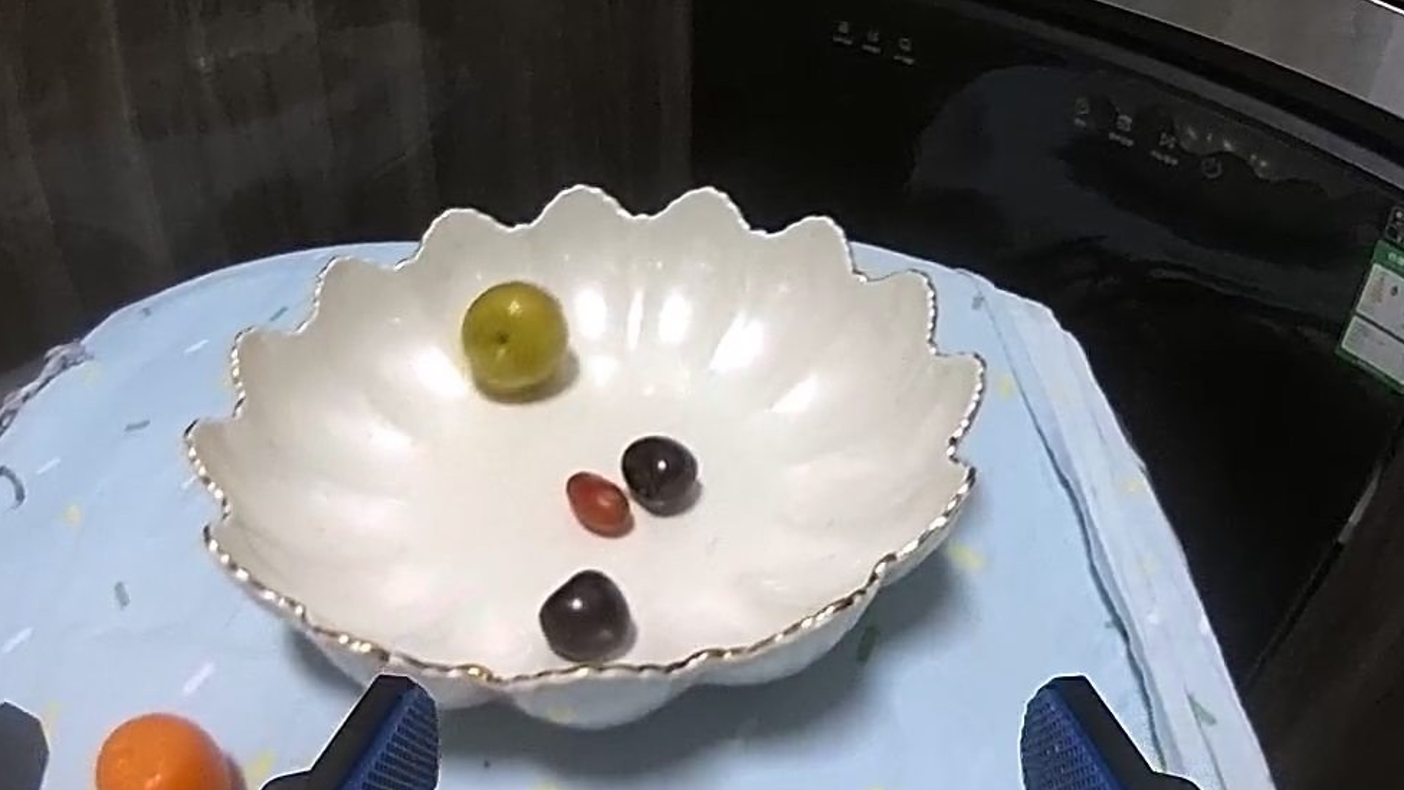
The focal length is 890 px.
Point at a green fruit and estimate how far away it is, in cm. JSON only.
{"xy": [514, 333], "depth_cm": 37.0}
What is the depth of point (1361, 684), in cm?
41.1
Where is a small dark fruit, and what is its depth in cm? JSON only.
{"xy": [586, 618], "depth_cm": 27.2}
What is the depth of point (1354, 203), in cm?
33.6
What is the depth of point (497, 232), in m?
0.41
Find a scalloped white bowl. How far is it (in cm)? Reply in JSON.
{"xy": [394, 508], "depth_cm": 33.5}
